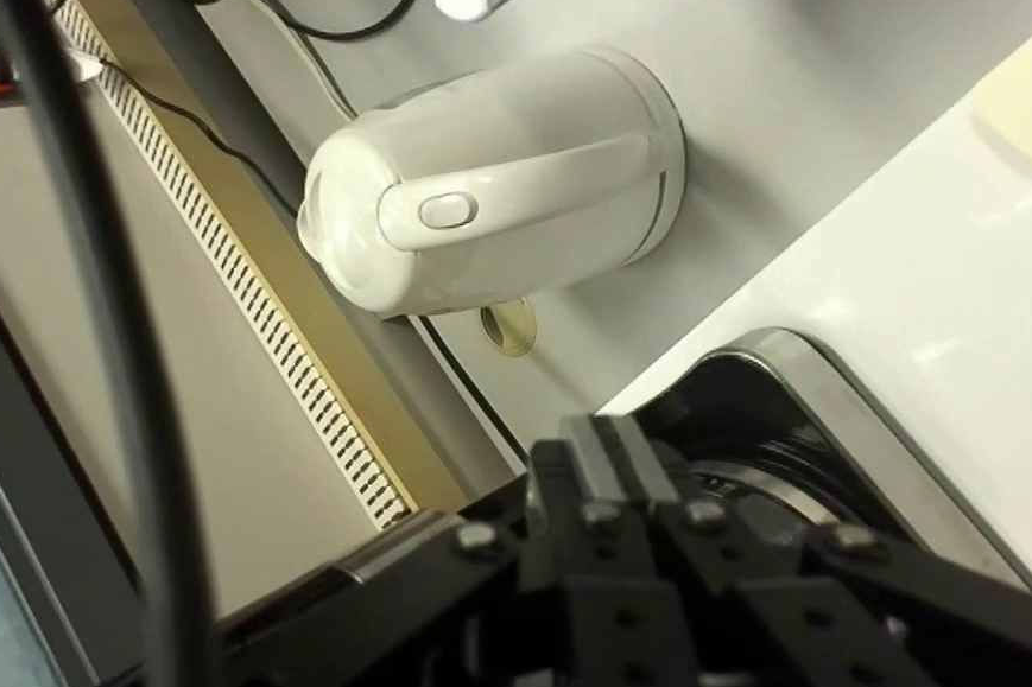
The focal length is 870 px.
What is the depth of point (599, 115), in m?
0.544
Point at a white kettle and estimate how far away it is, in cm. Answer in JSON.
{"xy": [491, 190], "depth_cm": 44.8}
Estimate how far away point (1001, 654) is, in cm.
10.4
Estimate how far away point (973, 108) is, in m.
0.363
